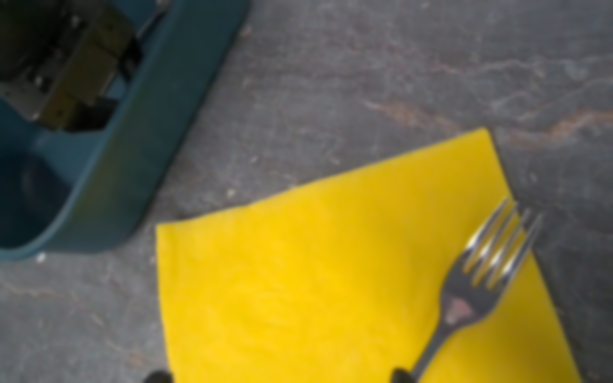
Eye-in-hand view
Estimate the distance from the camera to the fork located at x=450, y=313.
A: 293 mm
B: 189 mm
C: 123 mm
B: 189 mm
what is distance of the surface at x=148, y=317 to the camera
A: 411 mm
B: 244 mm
B: 244 mm
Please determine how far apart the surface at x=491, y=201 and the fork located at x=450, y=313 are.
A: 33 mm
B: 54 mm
B: 54 mm
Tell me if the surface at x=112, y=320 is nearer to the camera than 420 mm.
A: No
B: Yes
B: Yes
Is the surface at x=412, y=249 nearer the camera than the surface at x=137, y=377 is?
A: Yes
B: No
A: Yes
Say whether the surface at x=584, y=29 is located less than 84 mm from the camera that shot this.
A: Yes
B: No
B: No
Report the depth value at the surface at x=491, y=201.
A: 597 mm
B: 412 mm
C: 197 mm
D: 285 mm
C: 197 mm
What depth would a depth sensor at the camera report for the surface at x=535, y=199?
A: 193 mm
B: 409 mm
A: 193 mm
